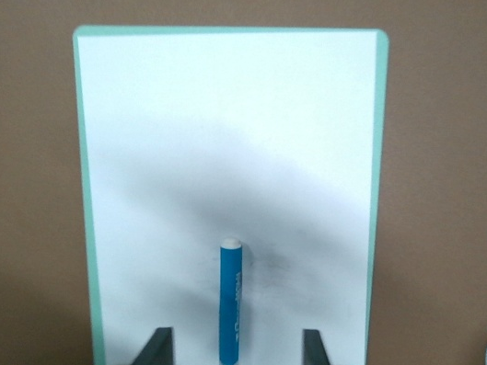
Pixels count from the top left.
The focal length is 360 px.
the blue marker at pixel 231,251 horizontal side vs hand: left
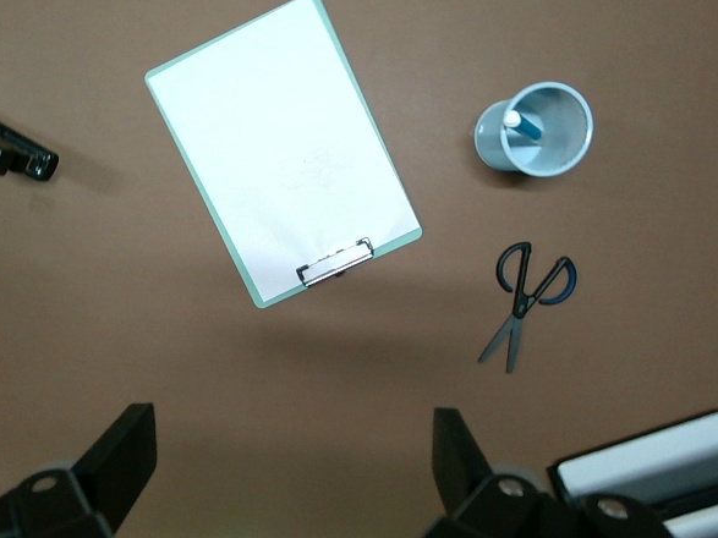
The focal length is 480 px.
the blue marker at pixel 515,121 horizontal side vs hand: right
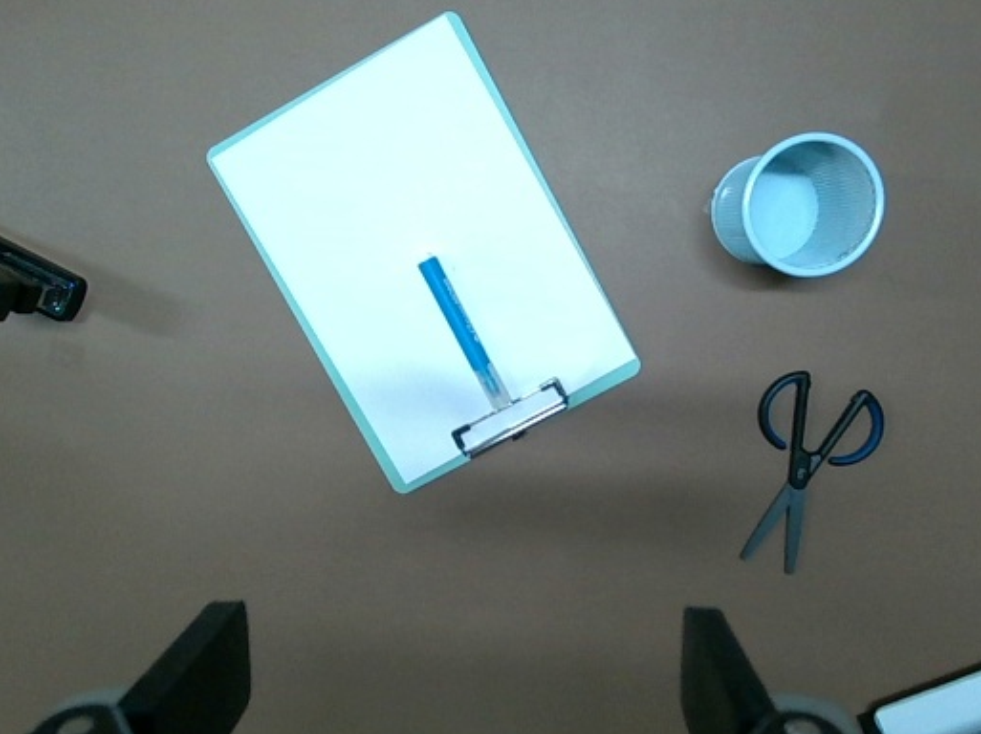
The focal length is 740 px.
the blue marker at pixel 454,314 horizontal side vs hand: left
